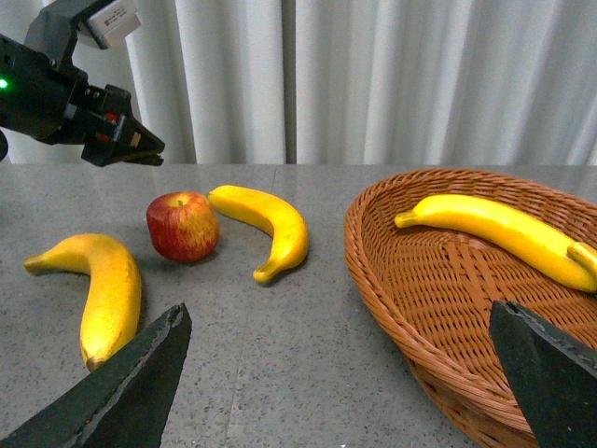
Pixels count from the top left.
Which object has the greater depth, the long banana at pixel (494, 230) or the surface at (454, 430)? The long banana at pixel (494, 230).
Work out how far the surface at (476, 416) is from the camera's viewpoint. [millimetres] 203 mm.
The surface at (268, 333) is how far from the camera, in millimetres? 303 mm.
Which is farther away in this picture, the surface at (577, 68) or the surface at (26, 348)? The surface at (577, 68).
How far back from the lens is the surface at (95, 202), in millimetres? 512 mm.
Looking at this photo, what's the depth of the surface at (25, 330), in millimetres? 305 mm.
